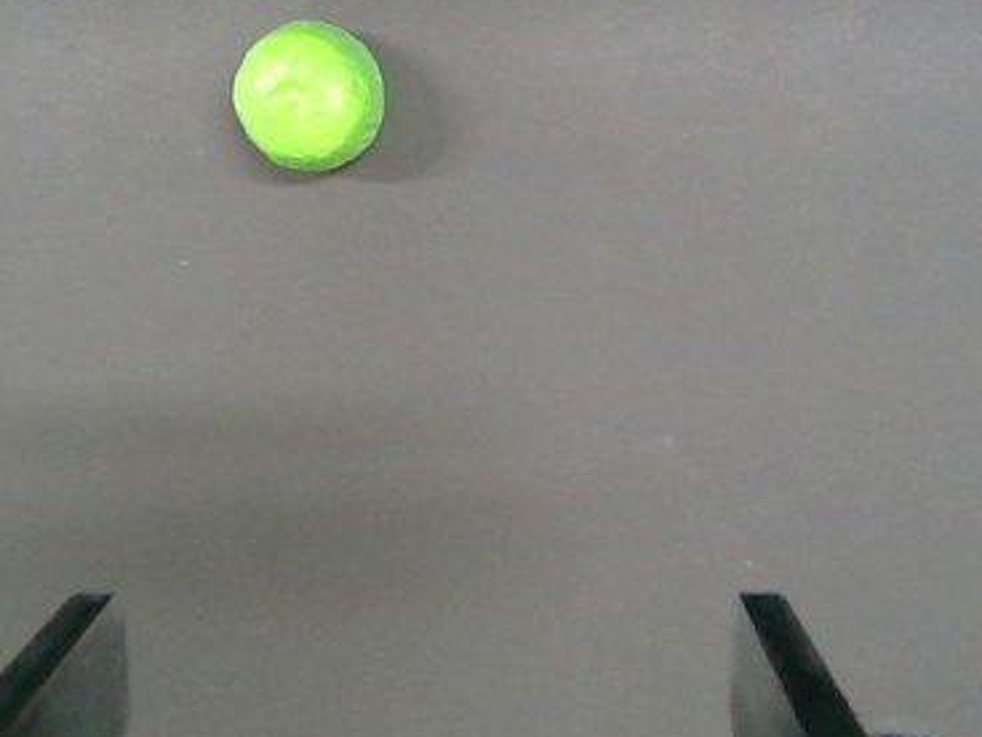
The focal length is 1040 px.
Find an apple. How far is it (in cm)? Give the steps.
Location: (313, 100)
Edge pixels: (241, 62), (377, 130)
Size in the image = sqrt((377 - 241)^2 + (130 - 62)^2) = 152 px
Actual size: about 7.5 cm
Distance = focal length * actual size / size in the image = 1040 * 7.5 / 152 = 51.3 cm
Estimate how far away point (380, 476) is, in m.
0.597
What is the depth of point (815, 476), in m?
0.587
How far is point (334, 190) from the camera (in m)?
0.574
